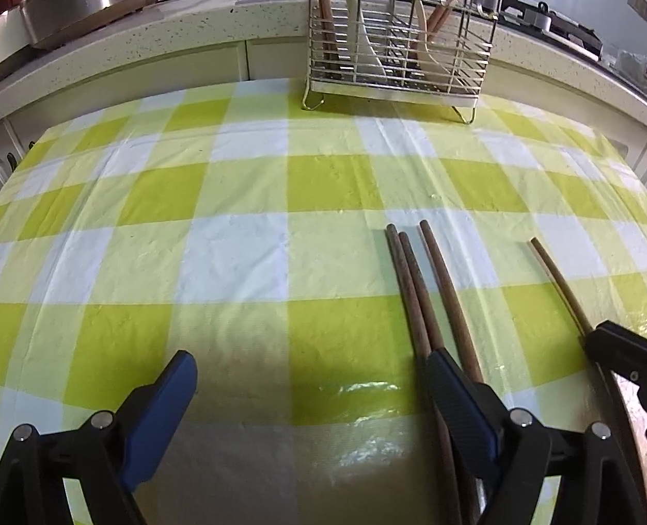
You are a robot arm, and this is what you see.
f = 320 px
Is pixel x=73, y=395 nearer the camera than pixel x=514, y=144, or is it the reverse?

pixel x=73, y=395

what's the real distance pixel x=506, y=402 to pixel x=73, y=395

20.4 centimetres

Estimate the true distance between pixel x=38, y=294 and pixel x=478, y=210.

29.0 centimetres

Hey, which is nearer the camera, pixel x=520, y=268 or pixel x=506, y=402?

pixel x=506, y=402

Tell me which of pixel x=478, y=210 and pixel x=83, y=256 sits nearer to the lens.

pixel x=83, y=256

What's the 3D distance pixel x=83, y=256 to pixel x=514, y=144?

36.5 centimetres

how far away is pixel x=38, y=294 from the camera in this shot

14.0 centimetres

